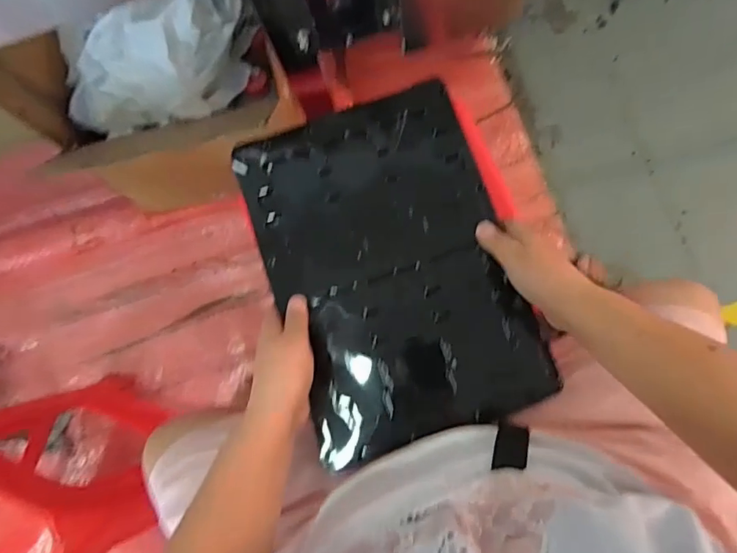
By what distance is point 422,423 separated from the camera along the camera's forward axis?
0.45 metres

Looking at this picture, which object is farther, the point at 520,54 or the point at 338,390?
the point at 520,54

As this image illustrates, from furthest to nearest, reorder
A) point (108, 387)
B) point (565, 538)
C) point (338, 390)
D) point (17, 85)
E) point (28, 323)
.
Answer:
point (28, 323) → point (108, 387) → point (17, 85) → point (338, 390) → point (565, 538)

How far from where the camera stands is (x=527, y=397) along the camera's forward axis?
0.45 meters

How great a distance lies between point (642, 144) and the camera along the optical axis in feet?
3.21

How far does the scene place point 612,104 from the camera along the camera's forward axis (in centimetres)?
100.2

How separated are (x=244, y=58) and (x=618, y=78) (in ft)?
2.48

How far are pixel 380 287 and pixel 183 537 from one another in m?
0.25

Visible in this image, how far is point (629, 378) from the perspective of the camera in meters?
0.35

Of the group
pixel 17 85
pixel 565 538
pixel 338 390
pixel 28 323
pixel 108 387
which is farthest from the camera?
pixel 28 323

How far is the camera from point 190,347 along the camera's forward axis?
41.77 inches

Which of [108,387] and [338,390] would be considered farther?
[108,387]

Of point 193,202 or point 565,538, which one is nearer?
point 565,538

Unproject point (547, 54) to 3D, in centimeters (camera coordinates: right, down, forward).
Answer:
(40.4, -49.8, 109.0)

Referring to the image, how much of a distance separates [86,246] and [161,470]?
671 mm

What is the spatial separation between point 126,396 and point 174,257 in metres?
0.31

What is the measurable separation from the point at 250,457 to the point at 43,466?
2.948 ft

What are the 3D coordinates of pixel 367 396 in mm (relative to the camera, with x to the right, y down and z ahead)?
(0, 112, 458)

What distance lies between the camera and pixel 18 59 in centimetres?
74.2

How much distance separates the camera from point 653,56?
3.437ft

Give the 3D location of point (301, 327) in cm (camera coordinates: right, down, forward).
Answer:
(-6.0, 4.6, 44.9)

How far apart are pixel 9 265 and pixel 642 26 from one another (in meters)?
1.50

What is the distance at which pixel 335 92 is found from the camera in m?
0.99
